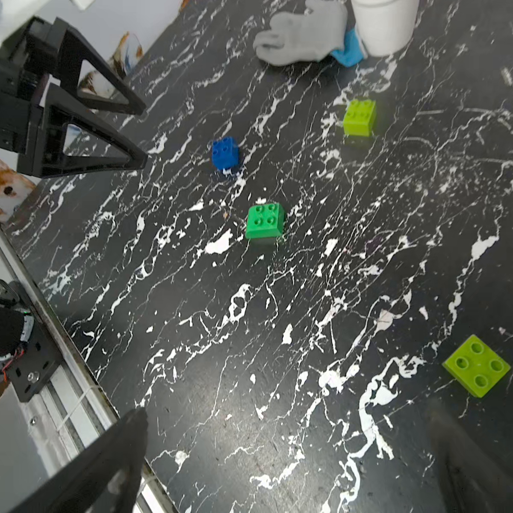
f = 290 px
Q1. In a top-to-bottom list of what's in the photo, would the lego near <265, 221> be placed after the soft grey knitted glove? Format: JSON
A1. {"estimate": "yes"}

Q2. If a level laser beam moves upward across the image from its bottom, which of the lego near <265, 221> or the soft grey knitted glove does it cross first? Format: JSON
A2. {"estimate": "the lego"}

